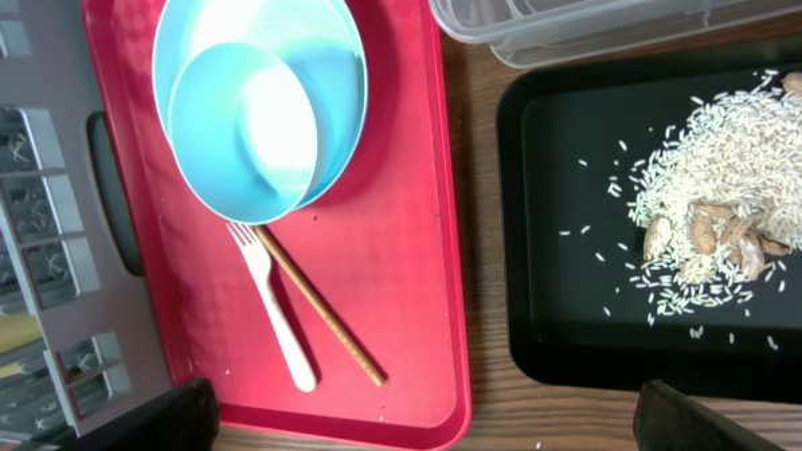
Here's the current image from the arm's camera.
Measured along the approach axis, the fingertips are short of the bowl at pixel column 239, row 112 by 10.7 inches.
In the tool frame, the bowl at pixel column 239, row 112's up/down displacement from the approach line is 0.9 inches up.
